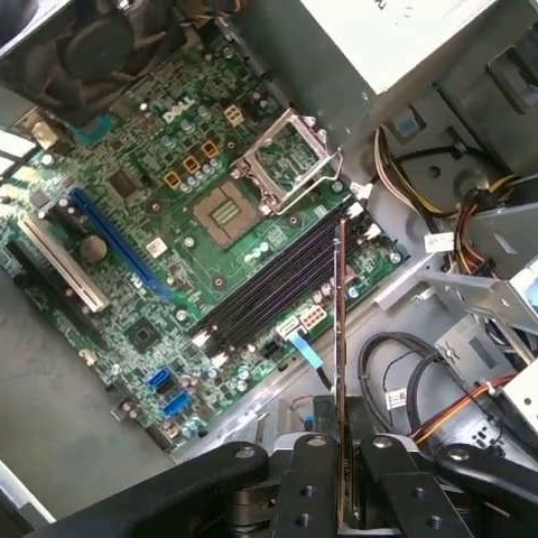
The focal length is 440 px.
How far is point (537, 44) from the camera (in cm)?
20.5
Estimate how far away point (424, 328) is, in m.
0.367
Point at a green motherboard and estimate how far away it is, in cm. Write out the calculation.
Pixel: (197, 285)
Opposite edges: (94, 128), (282, 364)
Size in the image = √((282 − 94)² + (364 − 128)²) = 302 px
True size ≈ 23.0 cm
Depth = focal length × true size ÷ size in the image = 440 × 23.0 ÷ 302 = 33.5 cm
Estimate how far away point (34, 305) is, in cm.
34.3
